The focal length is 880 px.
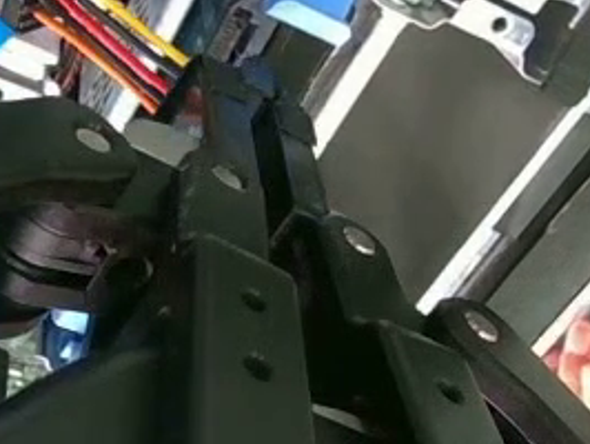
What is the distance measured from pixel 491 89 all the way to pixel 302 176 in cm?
10.6

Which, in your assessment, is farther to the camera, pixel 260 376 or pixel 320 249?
pixel 320 249

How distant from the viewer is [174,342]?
0.282ft

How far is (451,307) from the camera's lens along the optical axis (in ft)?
0.417

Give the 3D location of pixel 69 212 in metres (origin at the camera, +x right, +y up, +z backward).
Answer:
(-0.027, 0.001, -0.103)

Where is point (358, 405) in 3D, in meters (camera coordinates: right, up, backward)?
(0.007, -0.021, -0.104)

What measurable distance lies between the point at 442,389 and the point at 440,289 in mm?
105

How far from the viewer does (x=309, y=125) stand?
0.155m

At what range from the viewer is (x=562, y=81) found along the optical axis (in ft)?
0.573

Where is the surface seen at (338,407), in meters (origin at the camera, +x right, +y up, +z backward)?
(0.005, -0.022, -0.107)

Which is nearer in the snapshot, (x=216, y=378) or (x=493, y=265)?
(x=216, y=378)

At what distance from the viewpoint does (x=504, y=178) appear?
19.6 centimetres

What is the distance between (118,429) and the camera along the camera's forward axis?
0.077 meters

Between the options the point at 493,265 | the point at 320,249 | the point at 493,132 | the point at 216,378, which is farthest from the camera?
the point at 493,132

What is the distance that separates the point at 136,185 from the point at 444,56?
17.3 centimetres

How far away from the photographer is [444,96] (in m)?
0.258

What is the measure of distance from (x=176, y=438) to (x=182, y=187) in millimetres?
47

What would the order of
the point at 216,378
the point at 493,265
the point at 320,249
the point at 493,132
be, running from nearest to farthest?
1. the point at 216,378
2. the point at 320,249
3. the point at 493,265
4. the point at 493,132

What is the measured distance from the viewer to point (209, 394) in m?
0.076

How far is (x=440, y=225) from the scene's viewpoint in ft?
0.730

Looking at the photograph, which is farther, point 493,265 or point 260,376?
point 493,265

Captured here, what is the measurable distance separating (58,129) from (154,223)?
1.7 centimetres

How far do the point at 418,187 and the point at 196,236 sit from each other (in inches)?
6.29
